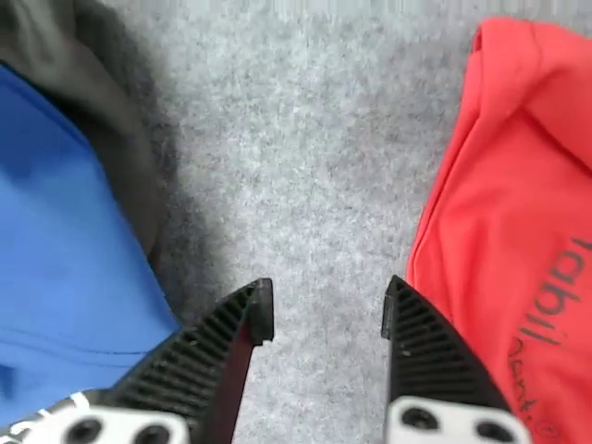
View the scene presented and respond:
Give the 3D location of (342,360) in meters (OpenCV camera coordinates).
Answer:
(0.027, 0.069, 0.204)

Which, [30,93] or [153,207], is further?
[153,207]

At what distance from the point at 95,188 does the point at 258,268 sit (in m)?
0.08

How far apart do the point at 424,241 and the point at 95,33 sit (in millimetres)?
152

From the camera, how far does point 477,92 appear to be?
15.8 centimetres

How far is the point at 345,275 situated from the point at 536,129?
9.5cm

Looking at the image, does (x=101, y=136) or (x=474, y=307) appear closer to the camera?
(x=101, y=136)

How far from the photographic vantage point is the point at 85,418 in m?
0.07

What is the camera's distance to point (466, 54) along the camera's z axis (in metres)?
0.16

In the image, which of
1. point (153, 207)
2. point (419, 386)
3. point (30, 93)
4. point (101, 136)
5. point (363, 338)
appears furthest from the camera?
point (363, 338)

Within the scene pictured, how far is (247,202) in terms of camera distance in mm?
179

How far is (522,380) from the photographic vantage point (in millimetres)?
184

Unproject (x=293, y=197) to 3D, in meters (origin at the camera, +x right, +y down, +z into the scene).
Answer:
(0.003, -0.009, 0.178)

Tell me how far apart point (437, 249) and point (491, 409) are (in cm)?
10.7

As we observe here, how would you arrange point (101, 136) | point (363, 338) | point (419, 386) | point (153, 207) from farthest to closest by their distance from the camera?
point (363, 338)
point (153, 207)
point (101, 136)
point (419, 386)

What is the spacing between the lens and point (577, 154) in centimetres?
16.3

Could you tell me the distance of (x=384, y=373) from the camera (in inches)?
8.10

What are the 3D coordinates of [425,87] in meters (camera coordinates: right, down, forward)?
(0.053, -0.050, 0.162)

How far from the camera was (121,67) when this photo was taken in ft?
0.54

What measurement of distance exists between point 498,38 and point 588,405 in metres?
0.16

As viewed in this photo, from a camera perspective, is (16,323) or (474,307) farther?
(474,307)

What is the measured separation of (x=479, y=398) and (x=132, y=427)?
0.208 feet

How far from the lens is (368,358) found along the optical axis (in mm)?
203
